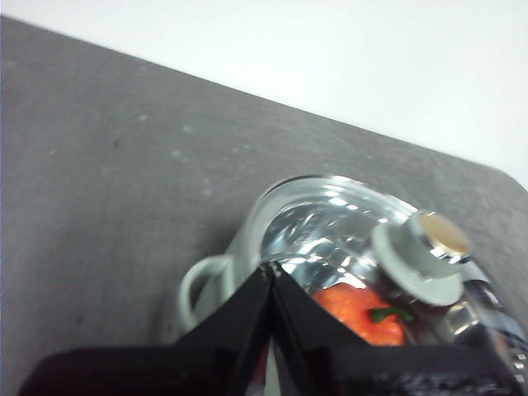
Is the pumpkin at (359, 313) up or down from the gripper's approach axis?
Move the gripper down.
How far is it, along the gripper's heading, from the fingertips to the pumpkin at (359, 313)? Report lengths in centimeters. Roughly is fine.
13 cm or so.
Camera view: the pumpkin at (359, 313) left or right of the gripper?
Right.
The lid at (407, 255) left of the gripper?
No.
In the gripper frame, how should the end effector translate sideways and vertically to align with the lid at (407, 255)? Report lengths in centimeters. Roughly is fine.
Move 9 cm right and 5 cm down.
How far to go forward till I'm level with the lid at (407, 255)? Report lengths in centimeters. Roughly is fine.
About 10 cm, forward only.
